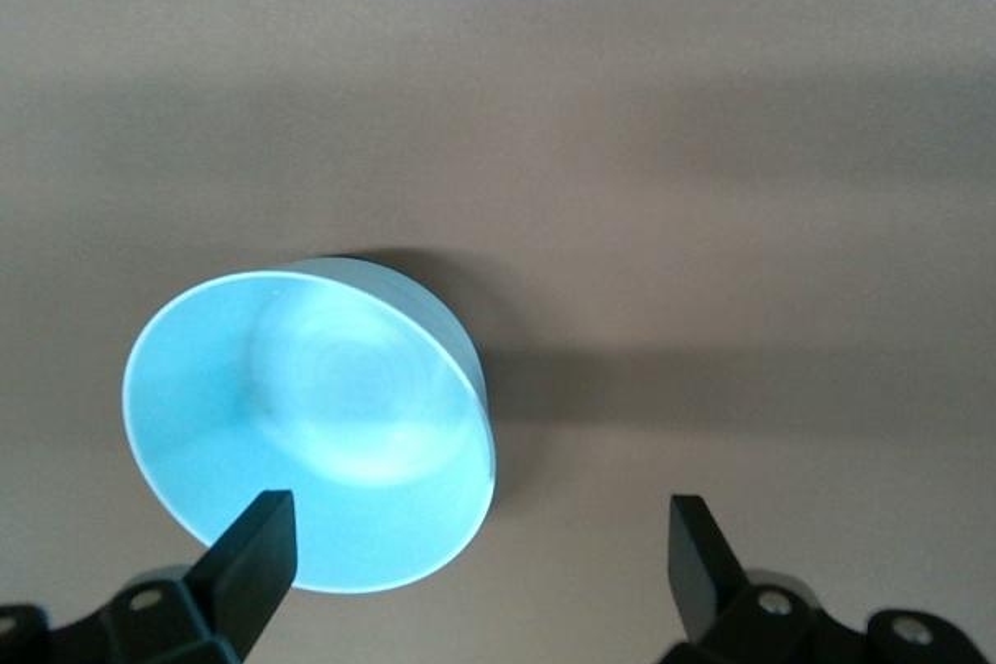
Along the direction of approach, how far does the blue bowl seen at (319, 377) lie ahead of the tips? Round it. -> approximately 8 cm
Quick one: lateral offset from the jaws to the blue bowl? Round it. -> 7 cm to the left
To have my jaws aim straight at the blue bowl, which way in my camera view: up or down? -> up
